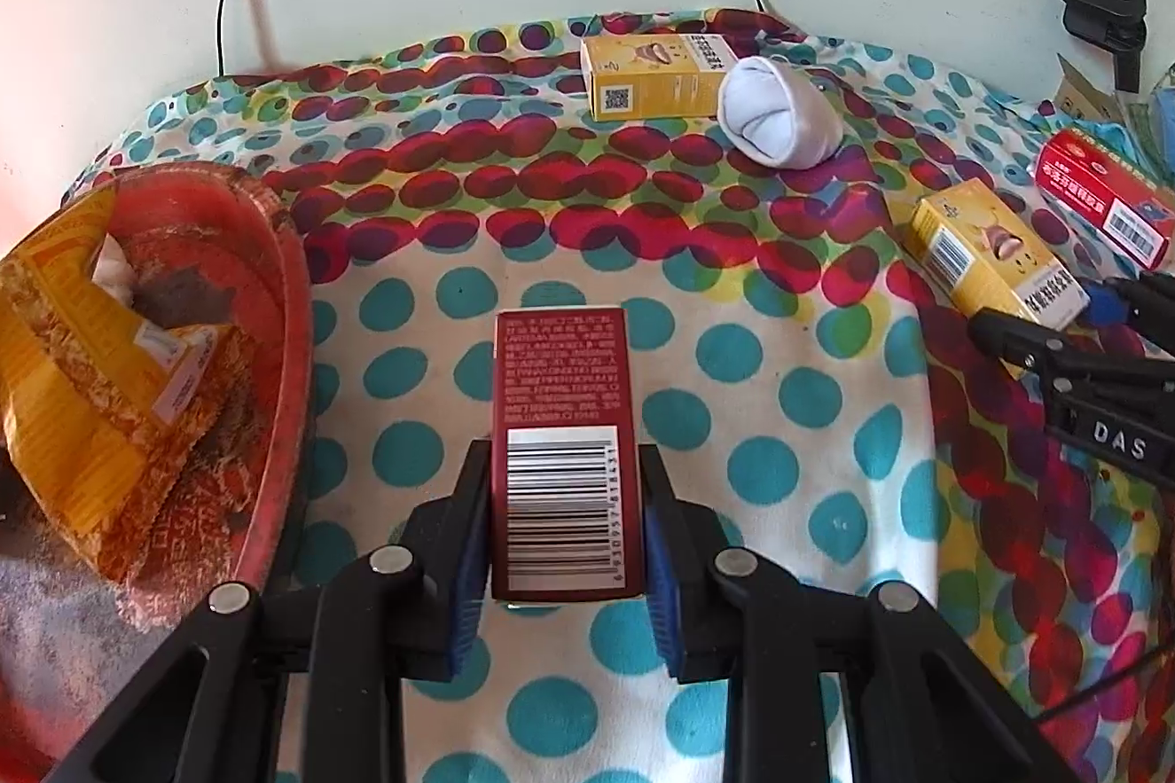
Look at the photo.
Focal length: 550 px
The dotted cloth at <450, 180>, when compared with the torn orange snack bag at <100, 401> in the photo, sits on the right.
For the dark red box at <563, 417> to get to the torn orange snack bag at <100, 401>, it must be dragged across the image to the left.
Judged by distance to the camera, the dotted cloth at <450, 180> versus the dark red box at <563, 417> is farther.
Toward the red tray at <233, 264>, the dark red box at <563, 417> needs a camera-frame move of 16 centimeters to the left, 4 centimeters up and 13 centimeters forward.
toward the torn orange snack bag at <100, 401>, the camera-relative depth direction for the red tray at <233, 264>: closer
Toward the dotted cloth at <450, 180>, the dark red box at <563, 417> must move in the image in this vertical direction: up.
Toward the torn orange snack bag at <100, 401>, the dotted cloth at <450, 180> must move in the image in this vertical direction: down.
